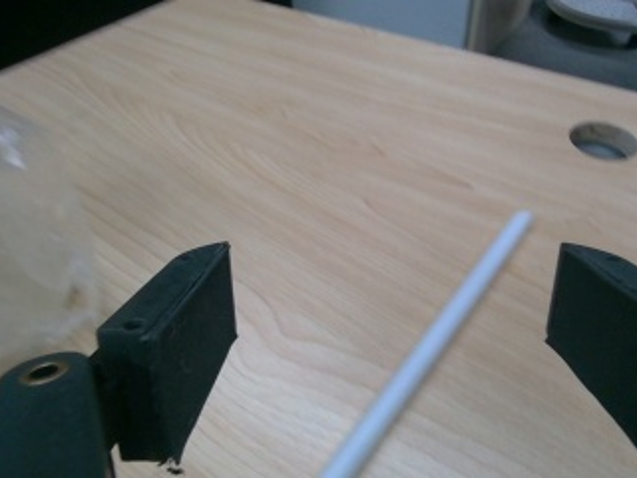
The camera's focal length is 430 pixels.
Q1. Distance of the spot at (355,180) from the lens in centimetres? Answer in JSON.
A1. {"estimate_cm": 30.9}

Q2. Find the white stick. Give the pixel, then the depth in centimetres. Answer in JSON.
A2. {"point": [436, 345], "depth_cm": 21.5}

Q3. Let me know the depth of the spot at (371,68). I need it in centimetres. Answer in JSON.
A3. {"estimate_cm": 41.6}

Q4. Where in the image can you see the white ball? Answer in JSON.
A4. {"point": null}

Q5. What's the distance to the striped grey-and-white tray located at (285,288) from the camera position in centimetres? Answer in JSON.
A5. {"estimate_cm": null}

